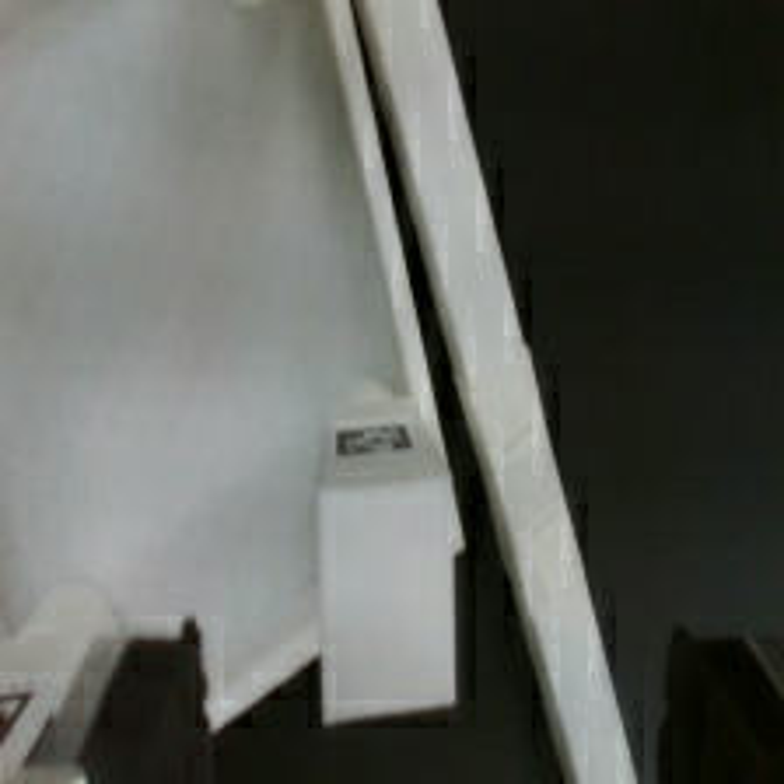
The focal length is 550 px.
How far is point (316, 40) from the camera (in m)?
0.196
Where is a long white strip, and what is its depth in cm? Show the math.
Pixel: (407, 40)
Edge pixels: (465, 399), (532, 381)
Apparent size = √((532 - 465)² + (399 - 381)²) = 69 px
Actual size ≈ 2.3 cm
Distance = focal length × actual size / apparent size = 550 × 2.3 / 69 = 18.3 cm
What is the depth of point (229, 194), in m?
0.197
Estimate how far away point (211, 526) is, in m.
0.207
